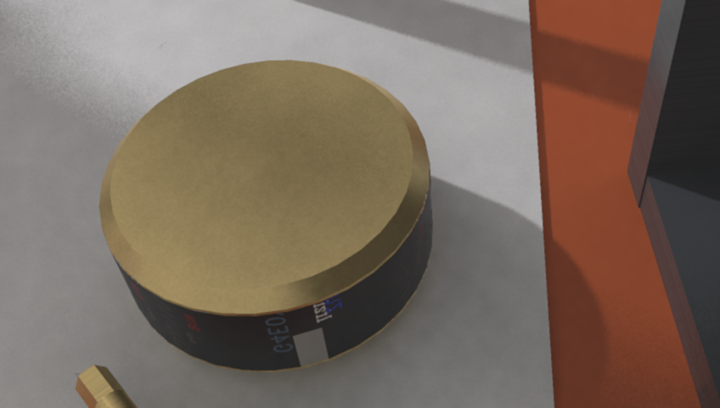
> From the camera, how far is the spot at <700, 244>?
235 millimeters.
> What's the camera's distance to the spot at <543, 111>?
Around 288 millimeters.
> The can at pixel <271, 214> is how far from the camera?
Maybe 223 millimeters.
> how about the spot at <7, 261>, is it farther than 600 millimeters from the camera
no
